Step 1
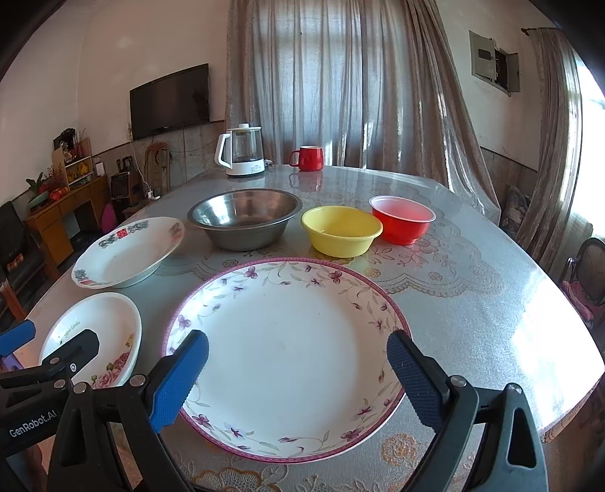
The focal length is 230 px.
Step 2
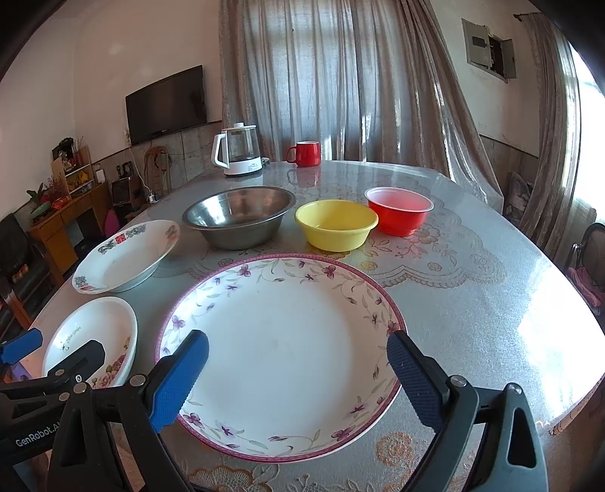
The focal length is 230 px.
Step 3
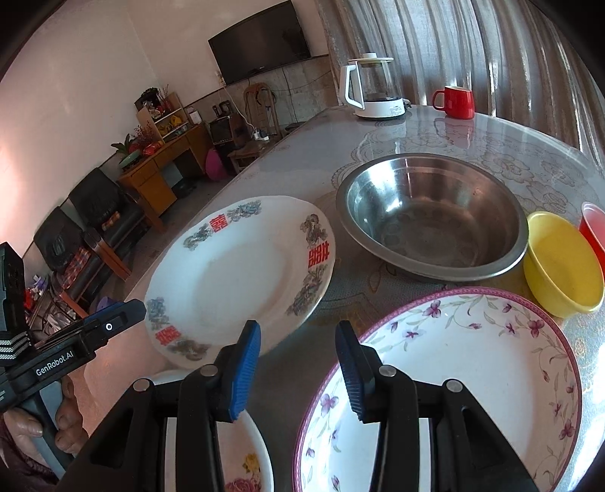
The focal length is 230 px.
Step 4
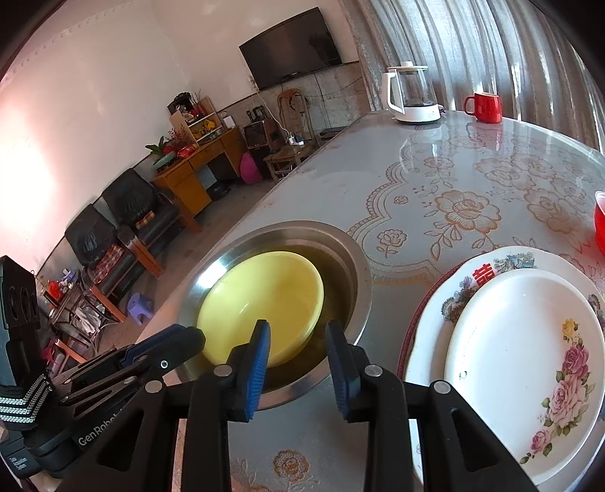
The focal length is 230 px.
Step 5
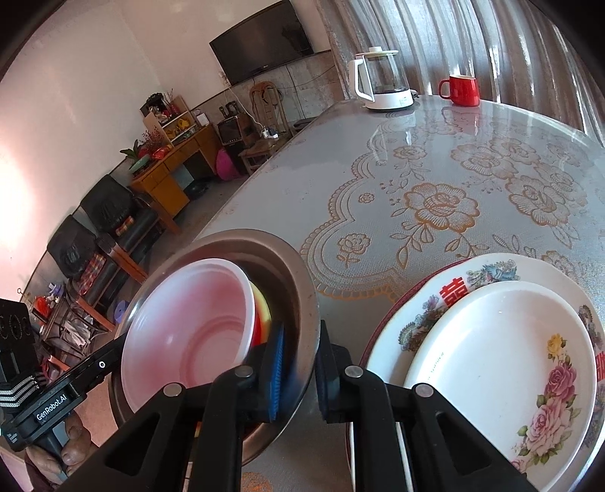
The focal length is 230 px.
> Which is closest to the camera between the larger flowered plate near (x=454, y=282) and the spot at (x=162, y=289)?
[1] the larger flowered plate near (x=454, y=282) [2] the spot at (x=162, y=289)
1
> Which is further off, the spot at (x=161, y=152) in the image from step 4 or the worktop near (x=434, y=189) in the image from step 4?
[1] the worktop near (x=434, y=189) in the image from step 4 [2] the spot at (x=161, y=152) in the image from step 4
2
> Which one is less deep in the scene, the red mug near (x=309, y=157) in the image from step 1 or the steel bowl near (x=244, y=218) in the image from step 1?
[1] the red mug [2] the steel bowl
2
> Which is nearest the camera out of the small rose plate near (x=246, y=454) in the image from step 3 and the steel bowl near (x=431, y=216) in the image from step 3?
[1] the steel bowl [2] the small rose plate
2
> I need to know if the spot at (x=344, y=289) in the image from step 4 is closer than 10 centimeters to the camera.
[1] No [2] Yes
1
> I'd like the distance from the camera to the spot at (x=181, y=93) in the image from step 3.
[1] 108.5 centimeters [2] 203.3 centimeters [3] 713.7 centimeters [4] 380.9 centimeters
2
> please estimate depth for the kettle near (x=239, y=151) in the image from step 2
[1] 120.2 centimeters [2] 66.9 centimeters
2
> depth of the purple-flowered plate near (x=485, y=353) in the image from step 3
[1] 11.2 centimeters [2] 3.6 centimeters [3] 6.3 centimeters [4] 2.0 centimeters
1
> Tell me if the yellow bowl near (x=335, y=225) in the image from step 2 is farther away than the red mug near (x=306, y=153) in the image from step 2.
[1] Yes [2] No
2
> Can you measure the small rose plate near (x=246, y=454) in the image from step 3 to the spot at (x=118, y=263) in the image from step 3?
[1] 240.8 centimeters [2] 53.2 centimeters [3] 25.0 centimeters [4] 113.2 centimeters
1
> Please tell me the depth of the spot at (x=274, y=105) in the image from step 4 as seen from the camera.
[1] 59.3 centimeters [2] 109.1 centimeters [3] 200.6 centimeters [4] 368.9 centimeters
3
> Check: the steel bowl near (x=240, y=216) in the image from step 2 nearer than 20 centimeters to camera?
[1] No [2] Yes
1
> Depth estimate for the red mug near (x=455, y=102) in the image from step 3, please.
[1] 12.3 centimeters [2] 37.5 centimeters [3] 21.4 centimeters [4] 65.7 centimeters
2
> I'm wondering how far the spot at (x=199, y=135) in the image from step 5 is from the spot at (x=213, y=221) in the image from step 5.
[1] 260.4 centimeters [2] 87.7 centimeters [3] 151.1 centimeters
1
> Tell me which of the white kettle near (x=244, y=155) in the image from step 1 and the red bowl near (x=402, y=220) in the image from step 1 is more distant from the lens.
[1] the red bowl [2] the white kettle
2
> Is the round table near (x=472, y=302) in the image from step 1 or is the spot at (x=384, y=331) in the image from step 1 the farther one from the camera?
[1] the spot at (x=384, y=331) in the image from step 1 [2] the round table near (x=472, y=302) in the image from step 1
2
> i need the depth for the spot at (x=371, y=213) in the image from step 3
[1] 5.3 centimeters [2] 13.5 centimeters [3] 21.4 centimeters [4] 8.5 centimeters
3
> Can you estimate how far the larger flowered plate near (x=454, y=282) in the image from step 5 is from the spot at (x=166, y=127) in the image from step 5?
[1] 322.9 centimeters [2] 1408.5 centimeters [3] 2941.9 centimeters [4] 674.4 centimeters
1
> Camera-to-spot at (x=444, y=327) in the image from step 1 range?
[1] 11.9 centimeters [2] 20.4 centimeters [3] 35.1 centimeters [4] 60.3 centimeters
2
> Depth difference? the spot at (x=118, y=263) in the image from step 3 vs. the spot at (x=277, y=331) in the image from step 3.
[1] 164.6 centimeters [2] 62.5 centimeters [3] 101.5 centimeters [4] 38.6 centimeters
1
